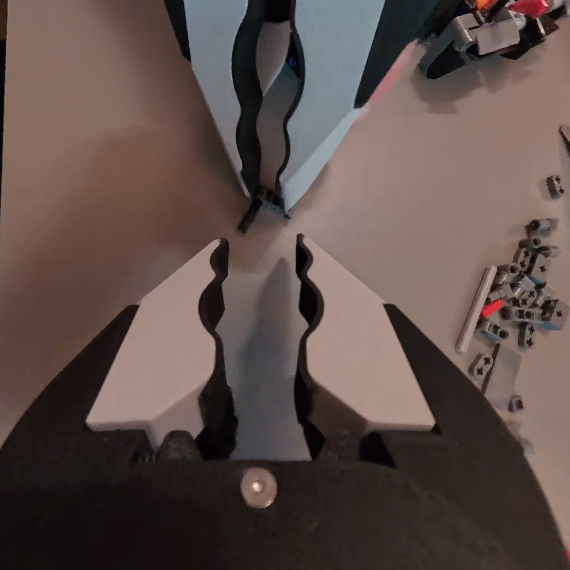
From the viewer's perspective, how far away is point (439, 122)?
20.3 centimetres

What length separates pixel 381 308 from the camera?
95 millimetres

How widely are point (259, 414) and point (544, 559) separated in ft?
0.386

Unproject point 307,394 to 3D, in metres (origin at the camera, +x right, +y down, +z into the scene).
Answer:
(0.005, 0.025, 0.075)

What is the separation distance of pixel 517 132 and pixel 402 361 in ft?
0.737

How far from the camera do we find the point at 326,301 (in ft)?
0.314

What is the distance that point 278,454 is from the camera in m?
0.155

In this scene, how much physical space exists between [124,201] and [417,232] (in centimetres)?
16.3

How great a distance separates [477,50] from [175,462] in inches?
9.54

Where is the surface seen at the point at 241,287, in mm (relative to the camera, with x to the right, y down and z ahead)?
(-23, 1, 159)

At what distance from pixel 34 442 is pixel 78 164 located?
0.135 meters

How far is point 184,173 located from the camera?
0.157 meters

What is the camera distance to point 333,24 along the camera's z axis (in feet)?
0.292

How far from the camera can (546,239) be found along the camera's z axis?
0.697 ft

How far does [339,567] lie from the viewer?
0.145ft

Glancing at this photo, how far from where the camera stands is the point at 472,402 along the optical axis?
0.234 ft

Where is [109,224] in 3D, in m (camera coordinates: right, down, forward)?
(-0.086, -0.030, 0.145)
